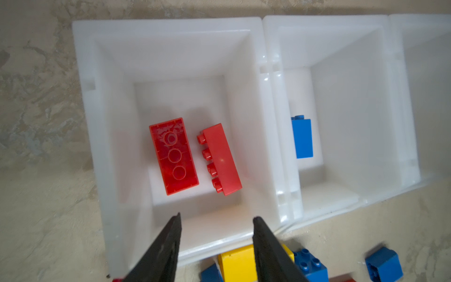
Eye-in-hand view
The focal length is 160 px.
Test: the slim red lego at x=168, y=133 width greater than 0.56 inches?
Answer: yes
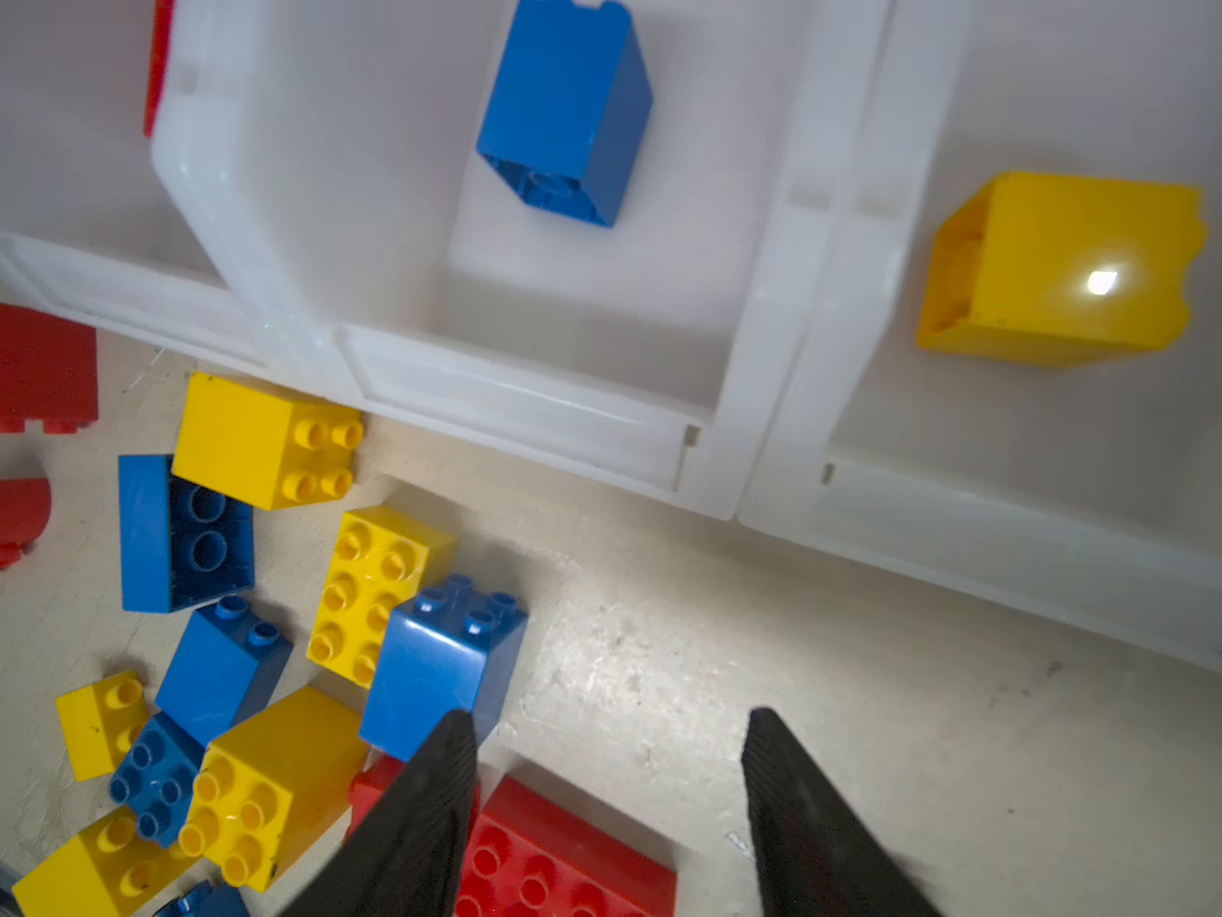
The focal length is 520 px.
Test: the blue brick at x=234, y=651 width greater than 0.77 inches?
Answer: yes
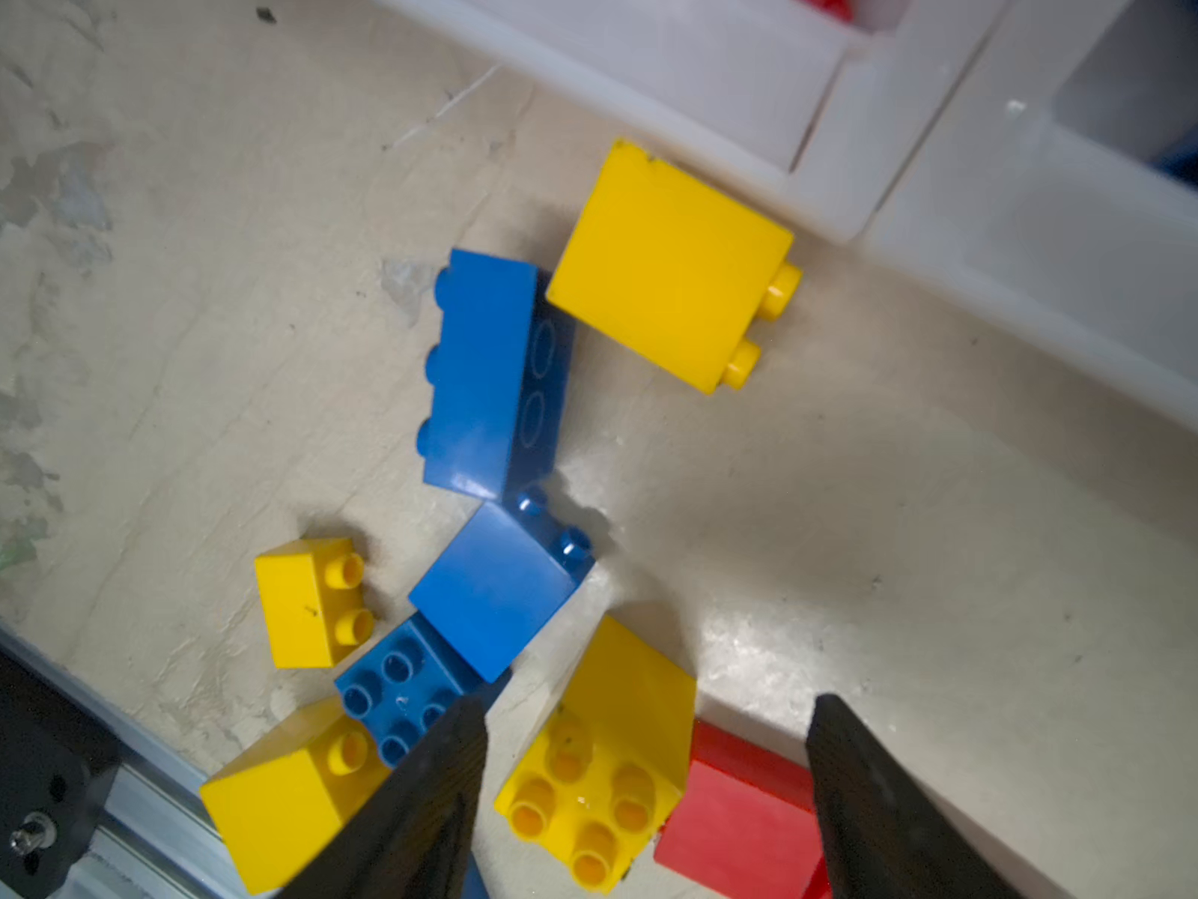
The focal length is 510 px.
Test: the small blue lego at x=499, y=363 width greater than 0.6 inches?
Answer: yes
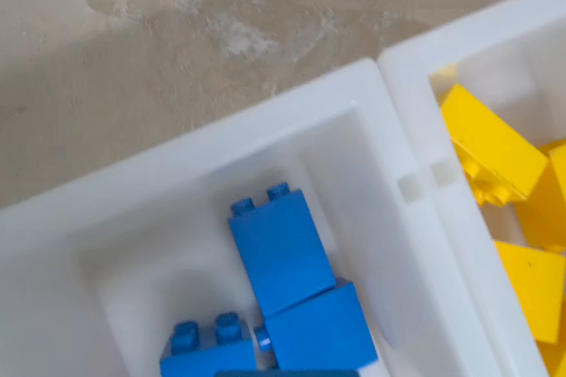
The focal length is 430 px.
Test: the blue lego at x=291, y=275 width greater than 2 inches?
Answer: no
